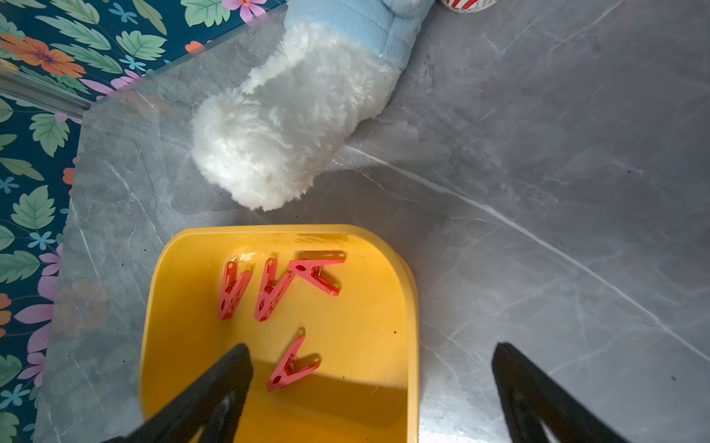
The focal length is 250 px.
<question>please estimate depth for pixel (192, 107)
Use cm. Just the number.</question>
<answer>35.7</answer>
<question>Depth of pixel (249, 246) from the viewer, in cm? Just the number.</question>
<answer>25.4</answer>
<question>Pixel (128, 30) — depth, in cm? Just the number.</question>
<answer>35.2</answer>
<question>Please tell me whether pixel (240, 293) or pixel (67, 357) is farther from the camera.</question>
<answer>pixel (67, 357)</answer>
